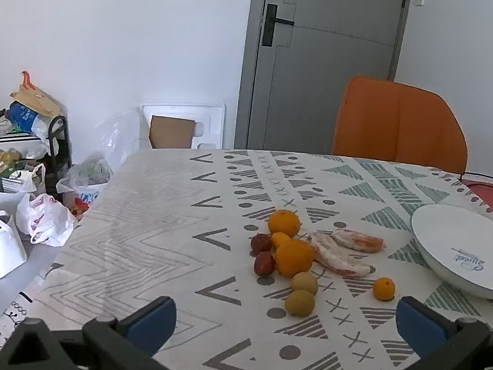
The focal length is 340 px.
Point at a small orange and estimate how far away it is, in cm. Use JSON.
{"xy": [285, 221], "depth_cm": 40.6}
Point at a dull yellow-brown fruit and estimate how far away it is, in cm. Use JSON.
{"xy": [300, 302], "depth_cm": 31.0}
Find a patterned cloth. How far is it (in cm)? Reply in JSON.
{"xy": [172, 225], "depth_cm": 40.6}
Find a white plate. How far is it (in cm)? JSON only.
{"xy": [467, 249], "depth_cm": 45.5}
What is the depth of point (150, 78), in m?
1.58
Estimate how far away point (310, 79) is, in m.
1.76
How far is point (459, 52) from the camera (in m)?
1.27
